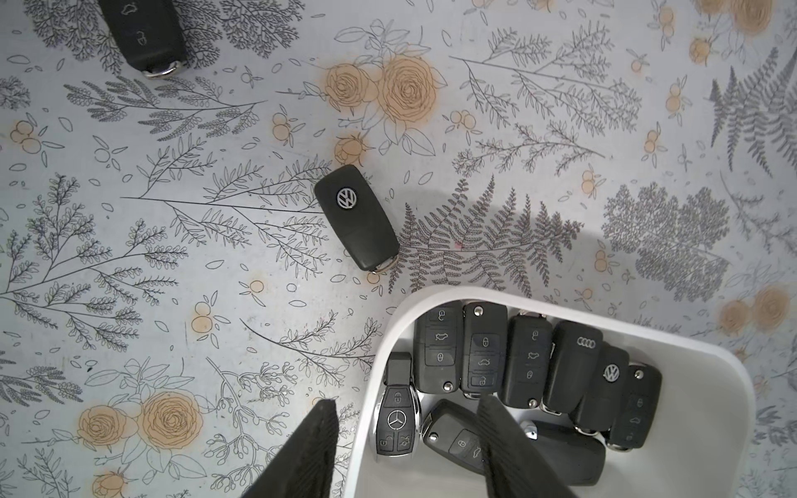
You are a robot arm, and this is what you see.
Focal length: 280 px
Prompt: If the gripper were directly over the black flip-type car key at 353,210 but should be over the glossy black car key at 593,416, which way should it shift to correct the error, left or right?
Response: right

Prompt: Would a gripper entering from the left border of the photo reach the glossy black car key at 593,416 sooner than one entering from the right border?
Response: no

Prompt: If this photo were flipped upside down, would the glossy black car key at 593,416 appear above the black flip-type car key at 353,210?
Response: yes

